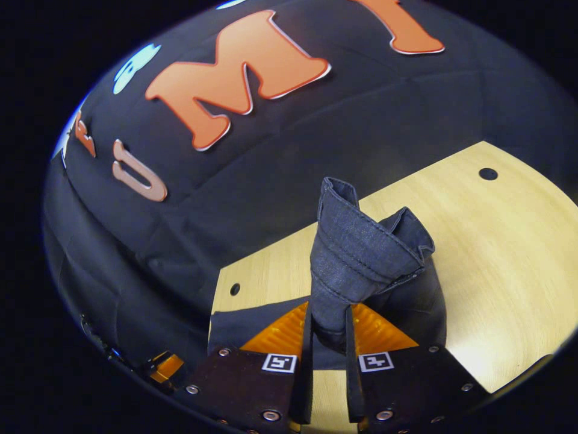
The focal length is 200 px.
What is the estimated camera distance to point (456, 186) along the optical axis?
0.334 m

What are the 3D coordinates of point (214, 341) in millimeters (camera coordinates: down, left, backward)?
(436, 265, -463)

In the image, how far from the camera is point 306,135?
0.382 meters

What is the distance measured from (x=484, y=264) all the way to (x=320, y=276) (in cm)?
32.9

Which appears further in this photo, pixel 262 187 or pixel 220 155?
pixel 262 187

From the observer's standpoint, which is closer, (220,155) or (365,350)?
(365,350)

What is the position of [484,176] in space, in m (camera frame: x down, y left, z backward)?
(-0.123, -0.474, -0.282)

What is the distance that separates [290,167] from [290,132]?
0.325ft

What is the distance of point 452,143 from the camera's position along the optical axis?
354 millimetres

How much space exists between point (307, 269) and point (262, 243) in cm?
26.1

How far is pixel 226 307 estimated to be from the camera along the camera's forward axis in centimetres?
59.5

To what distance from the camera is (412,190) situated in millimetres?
421

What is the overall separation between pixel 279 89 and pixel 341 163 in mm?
243

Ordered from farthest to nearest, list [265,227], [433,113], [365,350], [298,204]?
1. [265,227]
2. [298,204]
3. [433,113]
4. [365,350]

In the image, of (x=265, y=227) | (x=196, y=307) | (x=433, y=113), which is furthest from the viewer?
(x=196, y=307)

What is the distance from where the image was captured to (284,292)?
1.573 ft

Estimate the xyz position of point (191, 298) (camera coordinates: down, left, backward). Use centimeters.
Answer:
(52.0, 59.7, -94.7)

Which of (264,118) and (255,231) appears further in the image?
(255,231)

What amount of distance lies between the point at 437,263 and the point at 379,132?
33.7cm

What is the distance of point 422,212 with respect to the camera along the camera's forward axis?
0.364 m

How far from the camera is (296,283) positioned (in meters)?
0.475

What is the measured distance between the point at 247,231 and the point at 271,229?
0.278 ft

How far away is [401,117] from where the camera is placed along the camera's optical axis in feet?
1.060
